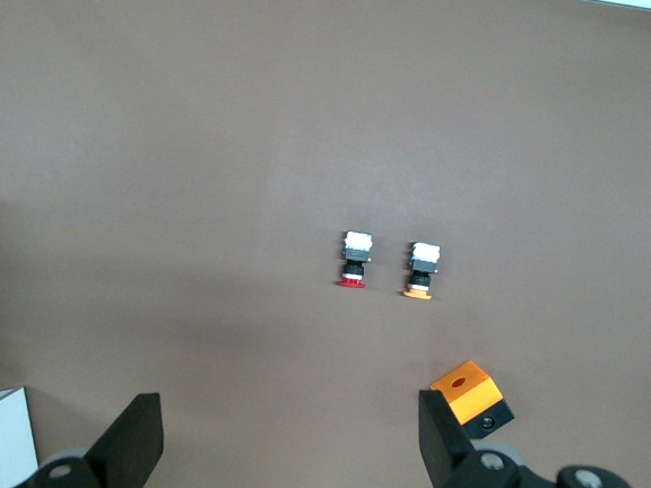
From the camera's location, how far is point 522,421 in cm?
64.9

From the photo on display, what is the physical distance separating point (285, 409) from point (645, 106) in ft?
2.237

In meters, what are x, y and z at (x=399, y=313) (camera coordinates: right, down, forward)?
(0.107, 0.100, 0.635)

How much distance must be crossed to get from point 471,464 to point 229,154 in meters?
0.567

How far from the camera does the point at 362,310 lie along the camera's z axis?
63.3cm

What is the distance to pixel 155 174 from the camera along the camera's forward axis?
61.3cm

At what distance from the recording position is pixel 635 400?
0.652 metres

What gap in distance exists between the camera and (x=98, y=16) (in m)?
0.598

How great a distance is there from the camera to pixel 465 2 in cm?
61.5

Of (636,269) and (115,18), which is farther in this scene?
(636,269)

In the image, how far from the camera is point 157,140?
0.610 metres

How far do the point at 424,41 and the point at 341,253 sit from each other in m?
0.323

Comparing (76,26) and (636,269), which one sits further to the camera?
(636,269)

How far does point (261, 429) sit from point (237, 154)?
0.400 metres

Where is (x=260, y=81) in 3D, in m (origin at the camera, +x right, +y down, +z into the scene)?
(-0.092, -0.228, 0.611)

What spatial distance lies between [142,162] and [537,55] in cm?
58.2

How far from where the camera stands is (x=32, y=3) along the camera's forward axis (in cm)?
59.4

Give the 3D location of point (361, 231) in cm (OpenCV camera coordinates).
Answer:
(5.0, -1.9, 62.7)

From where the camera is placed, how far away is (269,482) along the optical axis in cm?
64.1

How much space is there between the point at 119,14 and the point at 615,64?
2.325 ft
